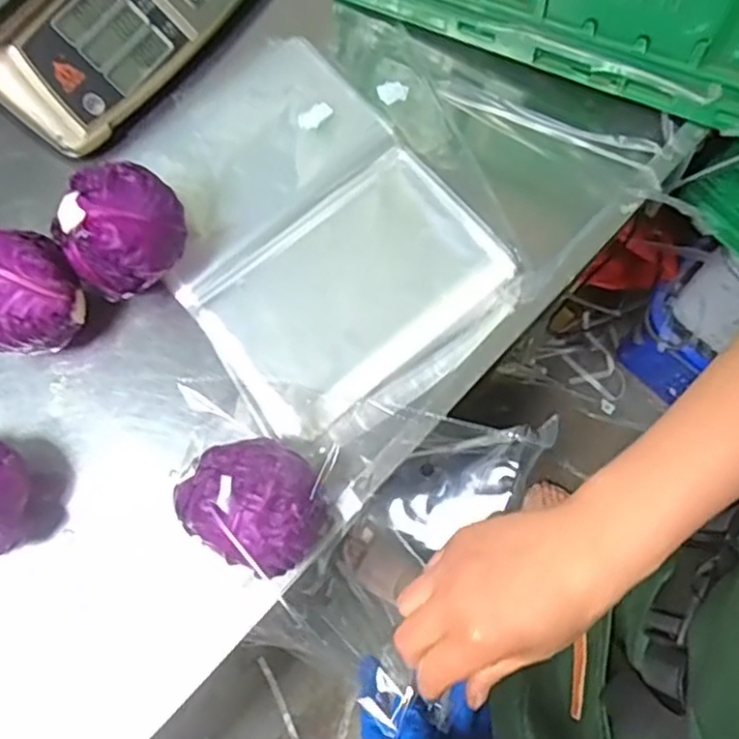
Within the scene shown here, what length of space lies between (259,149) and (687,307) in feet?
2.508

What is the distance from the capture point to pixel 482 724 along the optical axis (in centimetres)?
42.6

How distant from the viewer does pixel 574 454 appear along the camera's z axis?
4.577ft

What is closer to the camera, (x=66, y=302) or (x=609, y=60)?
(x=66, y=302)

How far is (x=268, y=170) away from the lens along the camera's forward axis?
669mm

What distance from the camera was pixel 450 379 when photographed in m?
0.597

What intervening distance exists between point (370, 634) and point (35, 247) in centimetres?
41.2

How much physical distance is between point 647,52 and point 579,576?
0.483m

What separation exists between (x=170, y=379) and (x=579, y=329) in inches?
38.89

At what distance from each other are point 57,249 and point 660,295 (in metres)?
0.980

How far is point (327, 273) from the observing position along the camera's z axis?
656 mm

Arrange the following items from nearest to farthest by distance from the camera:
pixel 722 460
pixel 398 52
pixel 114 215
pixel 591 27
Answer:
pixel 722 460 < pixel 114 215 < pixel 591 27 < pixel 398 52

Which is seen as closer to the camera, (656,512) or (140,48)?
(656,512)

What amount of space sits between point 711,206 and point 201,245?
61.6 cm

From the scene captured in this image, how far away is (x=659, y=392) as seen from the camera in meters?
1.420

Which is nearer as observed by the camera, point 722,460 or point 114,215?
point 722,460

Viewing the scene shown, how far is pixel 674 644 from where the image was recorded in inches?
13.43

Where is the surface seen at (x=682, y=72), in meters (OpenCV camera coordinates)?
(0.277, -0.264, 0.608)

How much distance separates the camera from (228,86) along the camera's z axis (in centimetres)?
69.7

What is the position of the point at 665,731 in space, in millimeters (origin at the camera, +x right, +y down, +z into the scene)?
(150, 183, 346)

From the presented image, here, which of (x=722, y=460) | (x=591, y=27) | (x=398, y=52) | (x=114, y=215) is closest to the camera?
(x=722, y=460)

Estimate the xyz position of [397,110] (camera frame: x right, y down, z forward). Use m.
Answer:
(0.028, -0.264, 0.701)

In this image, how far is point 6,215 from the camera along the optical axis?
0.678 m
